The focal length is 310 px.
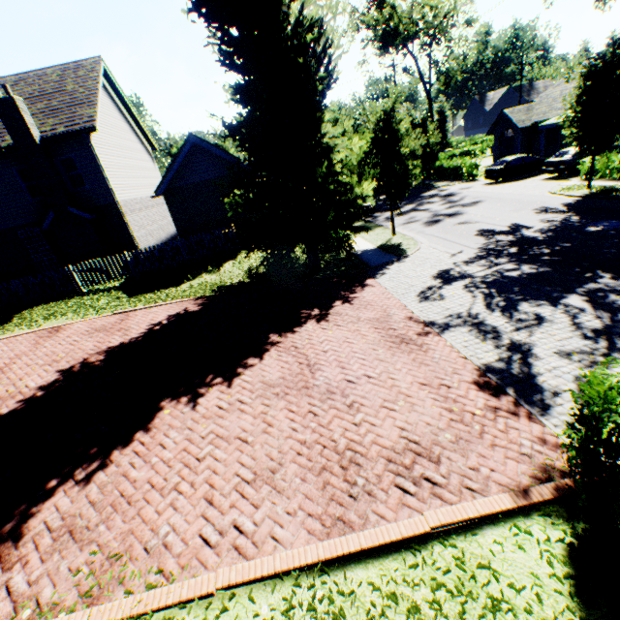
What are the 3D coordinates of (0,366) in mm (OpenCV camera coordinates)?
(-9119, 1670, 9133)

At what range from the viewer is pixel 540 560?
337cm

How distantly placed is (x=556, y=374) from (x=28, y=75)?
92.5ft

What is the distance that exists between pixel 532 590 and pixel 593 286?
801cm

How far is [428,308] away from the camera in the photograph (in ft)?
29.6

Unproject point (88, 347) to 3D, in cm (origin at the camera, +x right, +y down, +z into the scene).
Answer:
(-672, 113, 941)

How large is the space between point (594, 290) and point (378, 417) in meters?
7.05

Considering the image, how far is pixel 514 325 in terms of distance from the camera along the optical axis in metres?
7.30

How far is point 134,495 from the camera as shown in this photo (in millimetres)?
4535

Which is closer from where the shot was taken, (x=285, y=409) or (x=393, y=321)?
(x=285, y=409)

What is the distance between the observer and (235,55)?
11312mm

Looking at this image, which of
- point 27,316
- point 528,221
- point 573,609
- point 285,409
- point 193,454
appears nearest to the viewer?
point 573,609

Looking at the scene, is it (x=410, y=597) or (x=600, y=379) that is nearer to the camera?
(x=410, y=597)

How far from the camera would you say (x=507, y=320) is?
24.8 ft

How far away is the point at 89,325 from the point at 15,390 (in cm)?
387

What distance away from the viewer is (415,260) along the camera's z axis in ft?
42.1

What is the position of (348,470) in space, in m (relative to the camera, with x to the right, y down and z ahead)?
(0.56, 2.36, 4.57)

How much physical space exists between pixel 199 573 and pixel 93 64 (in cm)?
2503

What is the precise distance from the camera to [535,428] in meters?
4.91

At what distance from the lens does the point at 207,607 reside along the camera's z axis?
10.7 ft

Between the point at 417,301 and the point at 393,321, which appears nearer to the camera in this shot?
the point at 393,321

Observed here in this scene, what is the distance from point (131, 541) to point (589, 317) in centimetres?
955

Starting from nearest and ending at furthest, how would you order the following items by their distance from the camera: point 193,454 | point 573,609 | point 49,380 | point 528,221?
point 573,609, point 193,454, point 49,380, point 528,221
